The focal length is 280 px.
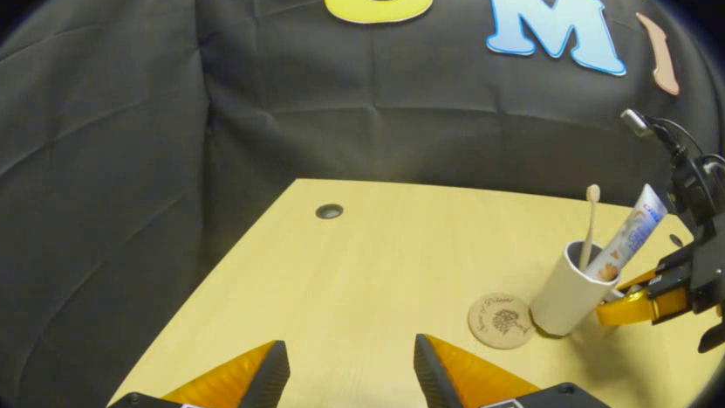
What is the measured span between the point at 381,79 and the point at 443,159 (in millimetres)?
283

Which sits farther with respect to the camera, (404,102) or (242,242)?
(404,102)

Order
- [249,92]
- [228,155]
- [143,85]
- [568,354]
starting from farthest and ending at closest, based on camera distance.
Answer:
[228,155] → [249,92] → [143,85] → [568,354]

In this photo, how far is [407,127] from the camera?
68.5 centimetres

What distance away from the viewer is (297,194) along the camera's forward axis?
67.2cm

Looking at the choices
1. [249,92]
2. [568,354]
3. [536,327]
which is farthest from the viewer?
[249,92]

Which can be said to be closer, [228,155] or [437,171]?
[437,171]

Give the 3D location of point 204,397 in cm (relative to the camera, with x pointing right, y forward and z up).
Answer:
(-6.0, 6.9, -8.3)

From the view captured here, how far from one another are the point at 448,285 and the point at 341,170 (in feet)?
1.658

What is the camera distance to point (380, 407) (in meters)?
0.211

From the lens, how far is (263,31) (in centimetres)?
66.0

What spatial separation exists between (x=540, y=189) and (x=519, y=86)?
30.7 cm

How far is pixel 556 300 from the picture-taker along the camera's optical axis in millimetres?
255

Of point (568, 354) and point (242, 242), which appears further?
point (242, 242)

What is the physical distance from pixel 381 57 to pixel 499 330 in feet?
2.305

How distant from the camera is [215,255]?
95.6 centimetres

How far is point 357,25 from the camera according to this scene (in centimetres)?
59.9

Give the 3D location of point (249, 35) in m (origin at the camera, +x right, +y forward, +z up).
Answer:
(-0.342, 0.674, 0.612)

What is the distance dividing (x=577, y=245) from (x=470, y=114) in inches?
18.34

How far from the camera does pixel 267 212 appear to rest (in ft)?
1.932

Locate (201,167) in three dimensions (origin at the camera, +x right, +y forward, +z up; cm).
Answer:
(-56.0, 86.0, 15.7)

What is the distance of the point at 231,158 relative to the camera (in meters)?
0.878

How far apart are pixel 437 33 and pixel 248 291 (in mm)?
750
